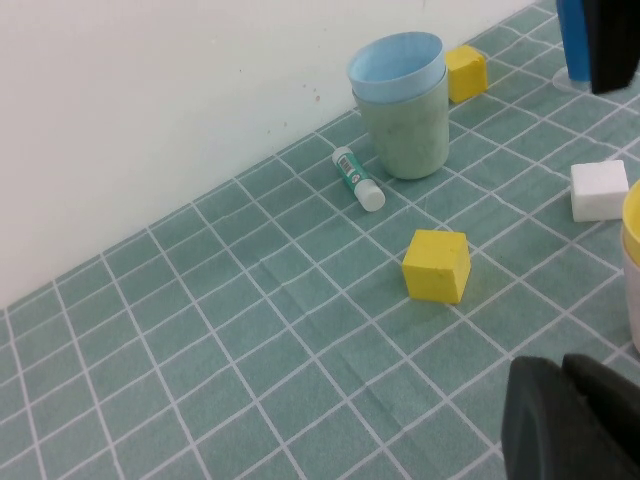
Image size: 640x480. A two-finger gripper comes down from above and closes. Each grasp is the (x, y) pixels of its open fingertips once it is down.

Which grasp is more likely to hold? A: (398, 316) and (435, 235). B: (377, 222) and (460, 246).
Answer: A

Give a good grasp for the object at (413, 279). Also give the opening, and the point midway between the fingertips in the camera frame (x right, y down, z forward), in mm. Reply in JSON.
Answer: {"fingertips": [[400, 272], [481, 281]], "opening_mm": 58, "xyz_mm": [83, 22, 425]}

